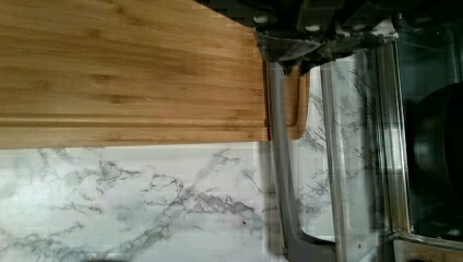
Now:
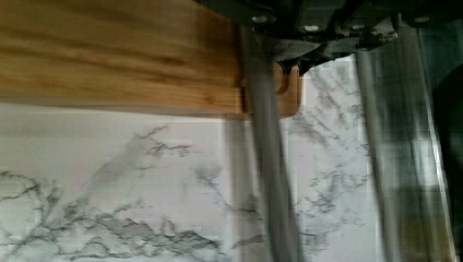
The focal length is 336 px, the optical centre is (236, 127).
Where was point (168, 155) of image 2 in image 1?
[229, 164]
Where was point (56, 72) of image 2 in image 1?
[185, 132]
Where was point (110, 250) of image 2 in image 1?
[204, 209]
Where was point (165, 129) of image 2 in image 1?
[228, 150]
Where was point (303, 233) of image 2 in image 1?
[303, 205]
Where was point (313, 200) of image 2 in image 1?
[313, 187]
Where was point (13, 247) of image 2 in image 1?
[167, 206]
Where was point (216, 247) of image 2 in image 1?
[252, 210]
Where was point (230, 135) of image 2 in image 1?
[262, 151]
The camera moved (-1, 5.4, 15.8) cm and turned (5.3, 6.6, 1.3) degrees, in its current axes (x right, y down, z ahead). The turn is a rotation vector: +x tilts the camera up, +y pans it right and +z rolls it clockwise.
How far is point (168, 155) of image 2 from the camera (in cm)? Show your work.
Match in image 1: (229, 164)
Lens distortion: small
With the camera's turn undone = (229, 164) rotated by (-5.3, -6.6, -1.3) degrees = (191, 197)
Shift in y = 197 − 155 = 42 px
Pixels from centre = 197 − 127 = 70 px
Depth = (focal length × move down − pixels from centre × move ahead) ÷ shift = (336 × 5.4 − 70 × 15.8) ÷ 42 = (1814.4 − 1106) ÷ 42 = 708.4 ÷ 42 = 16.9 cm
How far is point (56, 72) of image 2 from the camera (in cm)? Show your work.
Match in image 1: (185, 132)
Lens distortion: small
With the camera's turn undone = (185, 132) rotated by (-5.3, -6.6, -1.3) degrees = (145, 165)
Shift in y = 165 − 72 = 93 px
Pixels from centre = 165 − 127 = 38 px
Depth = (focal length × move down − pixels from centre × move ahead) ÷ shift = (336 × 5.4 − 38 × 15.8) ÷ 93 = (1814.4 − 600.4) ÷ 93 = 1214 ÷ 93 = 13.1 cm
